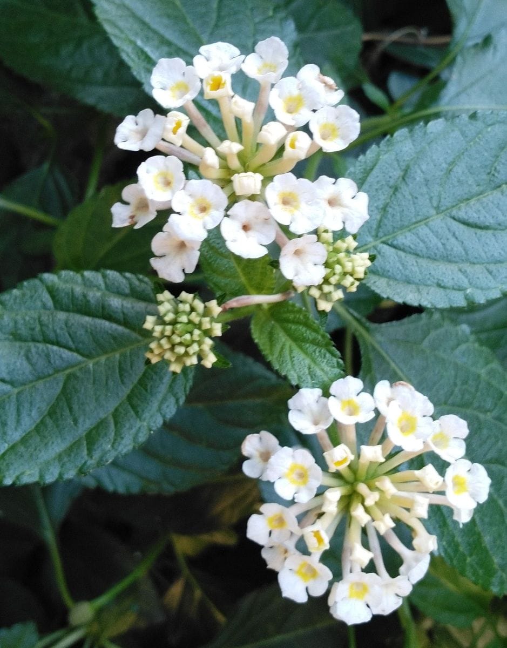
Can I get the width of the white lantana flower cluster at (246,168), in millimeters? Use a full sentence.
The span of the white lantana flower cluster at (246,168) from edge to edge is 36 millimeters.
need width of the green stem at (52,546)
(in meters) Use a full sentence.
From the image, the width of the green stem at (52,546) is estimated at 0.002 meters.
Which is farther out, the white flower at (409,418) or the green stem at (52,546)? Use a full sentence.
In terms of distance to the camera, between the white flower at (409,418) and the green stem at (52,546) the larger belongs to the green stem.
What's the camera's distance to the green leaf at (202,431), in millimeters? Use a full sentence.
Relative to the camera, the green leaf at (202,431) sits at a depth of 161 millimeters.
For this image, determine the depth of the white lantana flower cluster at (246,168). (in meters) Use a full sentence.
The camera is separated from the white lantana flower cluster at (246,168) by 0.128 meters.
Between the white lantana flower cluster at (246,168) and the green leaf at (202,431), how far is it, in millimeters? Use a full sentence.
Between the green leaf at (202,431) and the white lantana flower cluster at (246,168), the distance is 50 millimeters.
